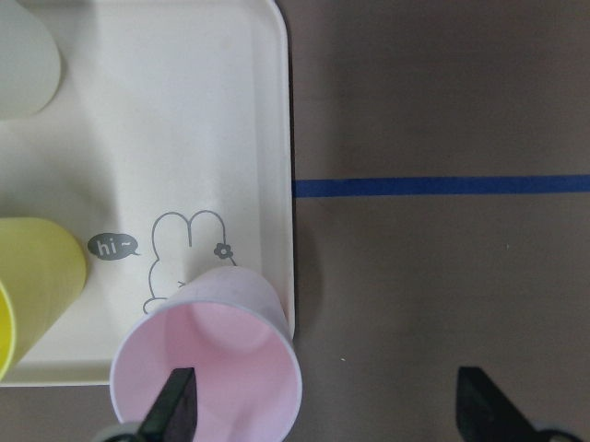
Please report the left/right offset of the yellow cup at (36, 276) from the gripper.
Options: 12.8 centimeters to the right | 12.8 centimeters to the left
12.8 centimeters to the left

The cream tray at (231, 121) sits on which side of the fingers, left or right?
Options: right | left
left

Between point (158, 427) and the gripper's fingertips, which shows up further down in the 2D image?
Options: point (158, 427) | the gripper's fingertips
point (158, 427)

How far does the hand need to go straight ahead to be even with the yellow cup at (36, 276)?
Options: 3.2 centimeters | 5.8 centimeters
3.2 centimeters

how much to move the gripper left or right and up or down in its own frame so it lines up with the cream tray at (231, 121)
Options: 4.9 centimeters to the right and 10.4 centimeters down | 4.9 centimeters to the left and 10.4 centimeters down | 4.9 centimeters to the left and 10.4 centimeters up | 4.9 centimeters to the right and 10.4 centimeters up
4.9 centimeters to the left and 10.4 centimeters up

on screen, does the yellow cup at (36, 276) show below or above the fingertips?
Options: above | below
above

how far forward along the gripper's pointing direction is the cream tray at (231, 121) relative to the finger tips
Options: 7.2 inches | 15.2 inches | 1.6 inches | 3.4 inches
3.4 inches

